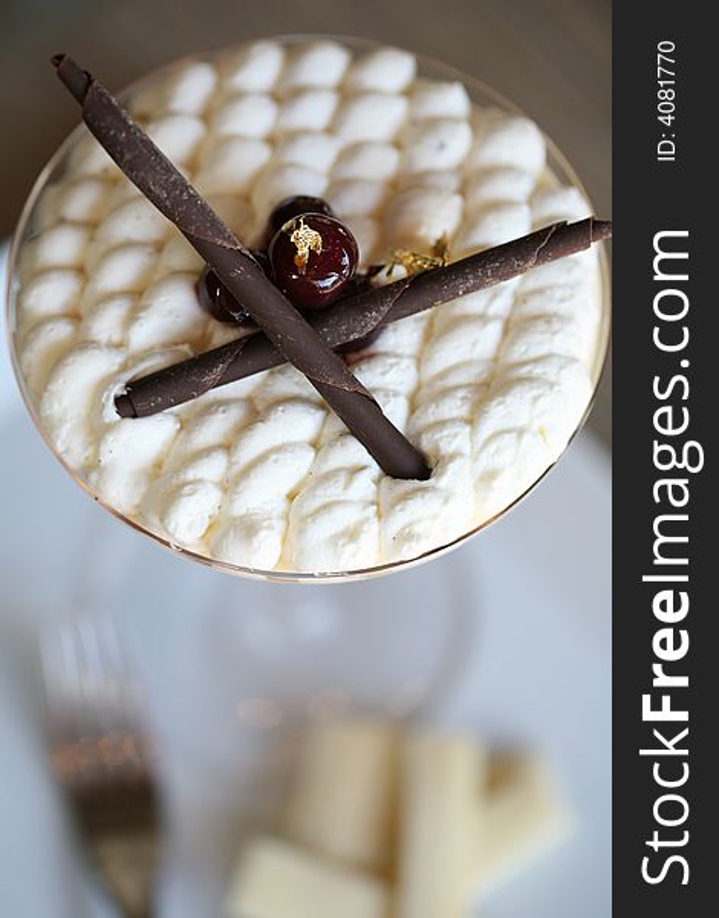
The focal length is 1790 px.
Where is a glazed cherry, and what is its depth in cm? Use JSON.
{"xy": [312, 259], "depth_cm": 32.2}
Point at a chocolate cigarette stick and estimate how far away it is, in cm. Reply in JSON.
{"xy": [363, 314], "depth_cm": 33.1}
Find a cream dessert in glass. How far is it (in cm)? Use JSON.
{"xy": [271, 418], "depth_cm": 34.0}
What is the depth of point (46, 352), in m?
0.35
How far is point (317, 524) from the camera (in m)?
0.34
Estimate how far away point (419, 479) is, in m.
0.34
